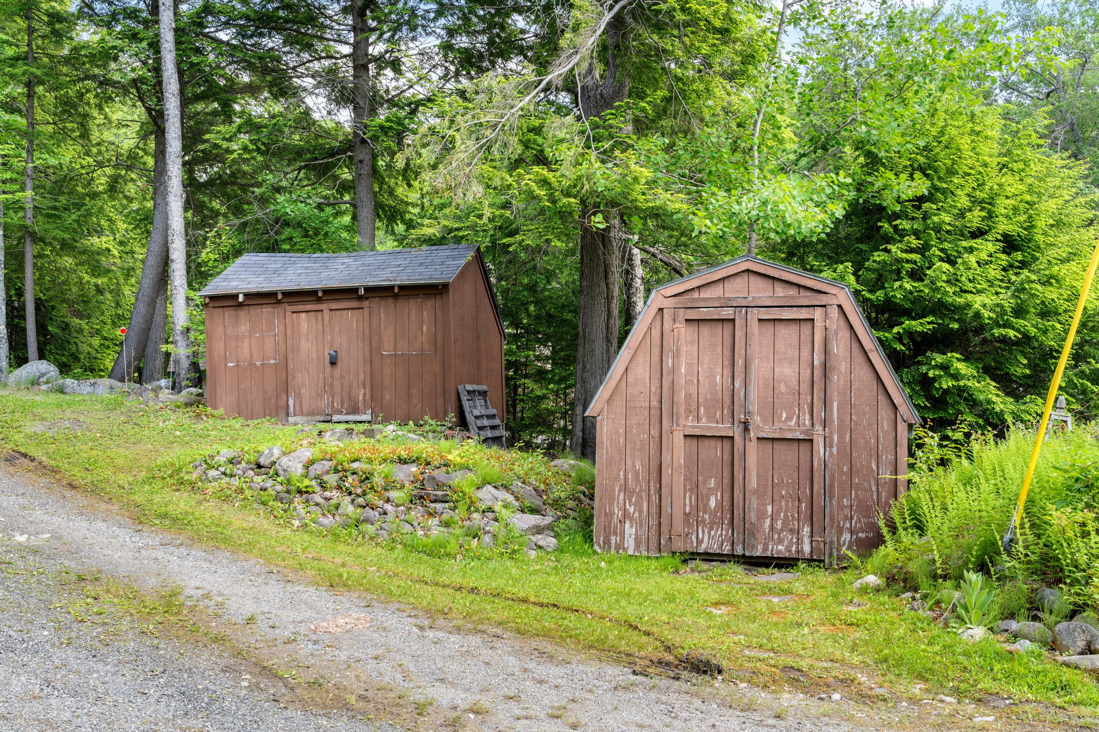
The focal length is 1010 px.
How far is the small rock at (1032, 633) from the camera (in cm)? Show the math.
Edges: (1014, 627), (1052, 638)
Physical size ≈ 24.0 cm
Size in pixels = √((1052 − 1014)² + (638 − 627)²) = 40 px
Distance from the camera = focal length × physical size ÷ size in pixels = 1010 × 24.0 ÷ 40 = 606.0 cm
